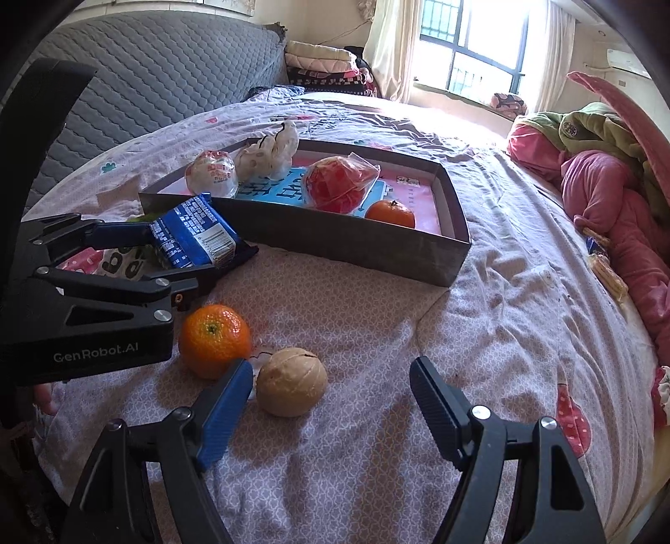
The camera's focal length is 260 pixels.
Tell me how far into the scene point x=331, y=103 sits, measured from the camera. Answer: 78.1 cm.
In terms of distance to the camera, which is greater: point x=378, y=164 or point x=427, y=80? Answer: Point x=427, y=80.
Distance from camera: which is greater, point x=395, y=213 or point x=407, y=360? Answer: Point x=395, y=213.
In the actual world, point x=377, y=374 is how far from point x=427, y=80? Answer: 338.7 cm.
